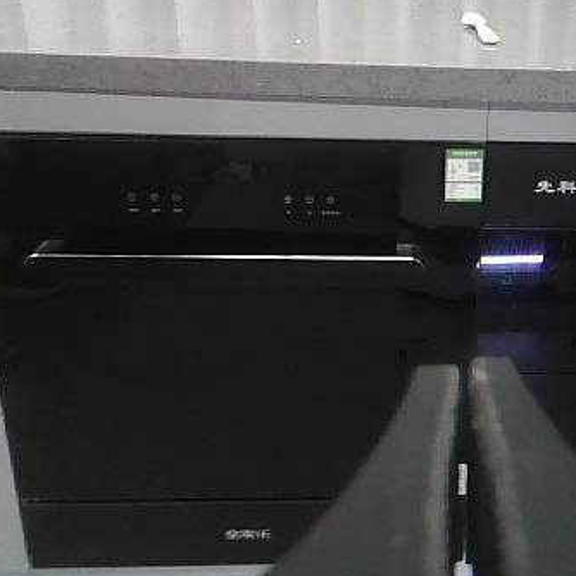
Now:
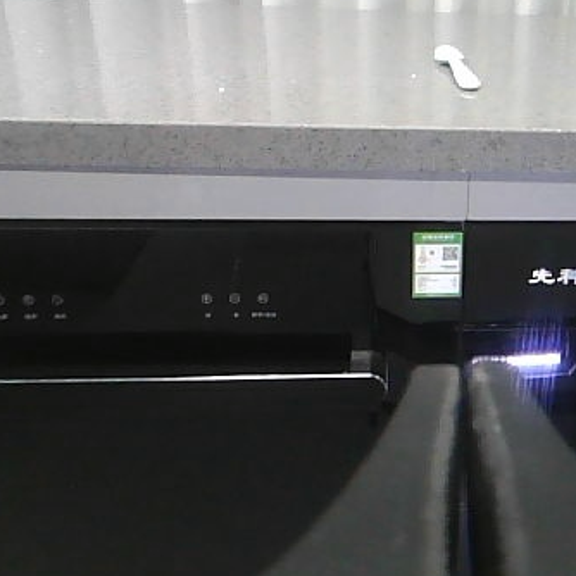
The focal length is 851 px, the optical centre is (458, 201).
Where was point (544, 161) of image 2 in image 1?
[546, 93]
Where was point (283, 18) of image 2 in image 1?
out of view
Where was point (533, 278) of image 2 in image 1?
[538, 188]
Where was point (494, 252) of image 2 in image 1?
[507, 167]
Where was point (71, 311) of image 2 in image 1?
[187, 206]
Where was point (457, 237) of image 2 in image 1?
[480, 153]
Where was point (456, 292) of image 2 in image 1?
[478, 198]
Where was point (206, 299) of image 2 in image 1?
[287, 199]
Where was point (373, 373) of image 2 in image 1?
[414, 257]
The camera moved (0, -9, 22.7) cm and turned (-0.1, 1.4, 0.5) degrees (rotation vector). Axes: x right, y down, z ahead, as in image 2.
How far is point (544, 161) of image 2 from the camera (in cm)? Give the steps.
Match in image 1: (546, 93)
Lens distortion: small
With the camera's turn undone = (546, 93) rotated by (0.1, -1.4, -0.5) degrees = (524, 91)
Parallax in y = 91 - 161 = -70 px
Pixels from centre = 91 - 201 = -110 px
Depth = (focal length * move down - pixels from centre * move ahead) / parallax = (851 * (-9) - (-110) * 22.7) / (-70) = (-7659 - (-2497)) / (-70) = -5162 / (-70) = 73.7 cm
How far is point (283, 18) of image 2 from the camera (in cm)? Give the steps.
Match in image 1: out of view, so can't triangulate
Estimated depth ~ 117.8 cm
